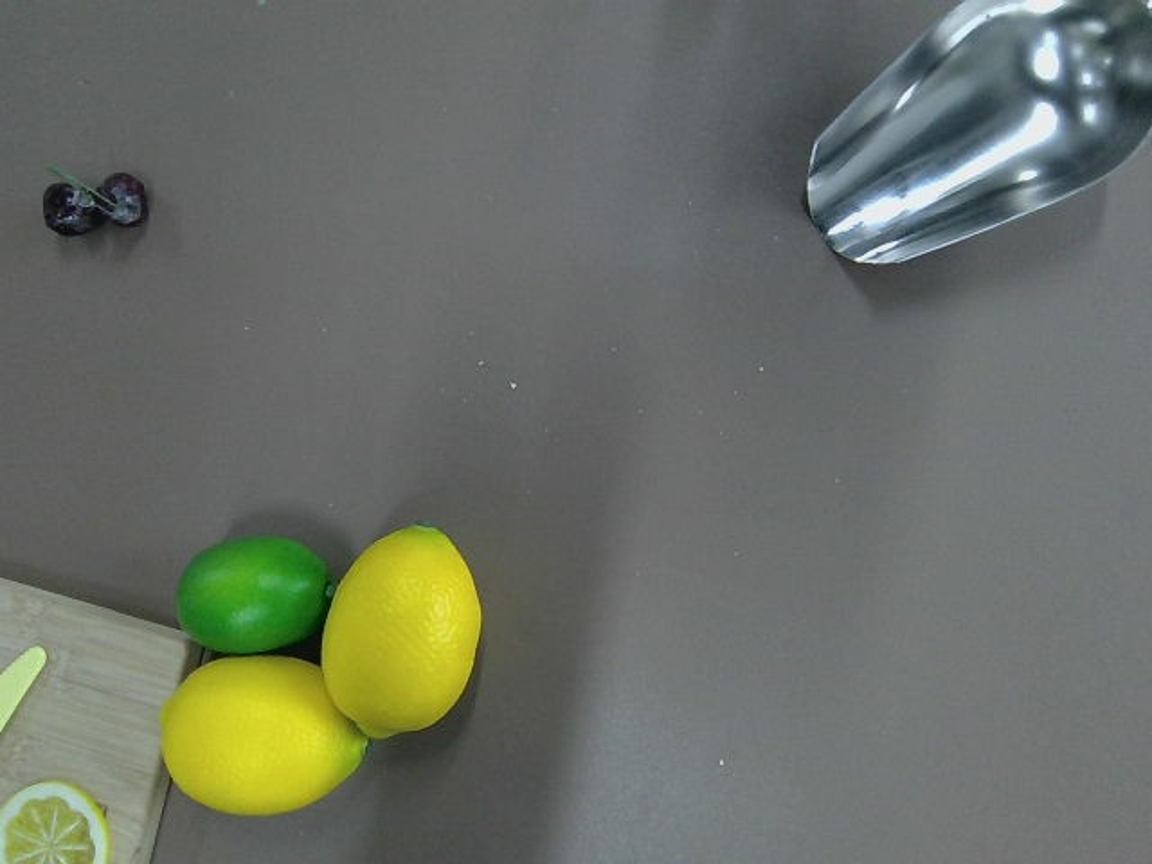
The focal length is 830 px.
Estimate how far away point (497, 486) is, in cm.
40.3
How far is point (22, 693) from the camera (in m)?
0.40
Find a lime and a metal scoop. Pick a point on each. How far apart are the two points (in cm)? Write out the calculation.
Lime: at (254, 594), depth ≈ 36.6 cm
Metal scoop: at (1021, 98), depth ≈ 36.3 cm
Difference in the image plane ≈ 40.0 cm
Depth difference = 36.6 − 36.3 = 0.3 cm
Total distance = √(difference in the image plane² + depth difference²) = √(40.0² + 0.3²) = 40.0 cm
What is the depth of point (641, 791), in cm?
38.4
